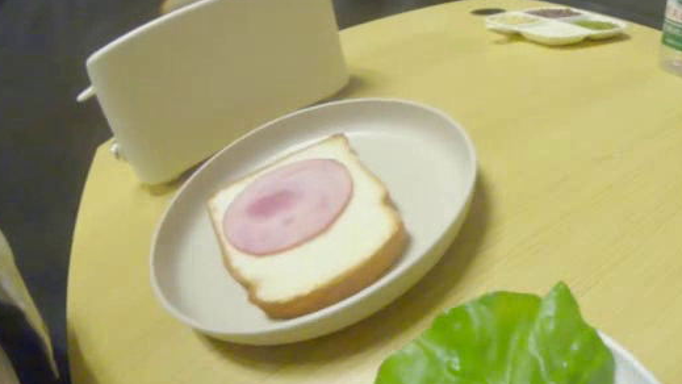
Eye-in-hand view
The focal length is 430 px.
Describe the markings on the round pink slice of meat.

It has a darker pink patch near its middle and a few smaller blotches.

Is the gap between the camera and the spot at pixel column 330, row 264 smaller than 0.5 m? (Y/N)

Y

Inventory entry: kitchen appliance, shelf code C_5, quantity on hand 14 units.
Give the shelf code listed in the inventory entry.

C_5

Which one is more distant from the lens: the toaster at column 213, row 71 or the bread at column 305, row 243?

the toaster

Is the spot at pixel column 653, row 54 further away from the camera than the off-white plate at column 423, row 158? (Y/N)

Y

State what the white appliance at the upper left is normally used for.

It is normally used for browning slices of bread with heat.

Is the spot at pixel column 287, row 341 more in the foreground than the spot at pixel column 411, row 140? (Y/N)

Y

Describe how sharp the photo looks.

The photo is slightly blurry and soft, with little fine detail.

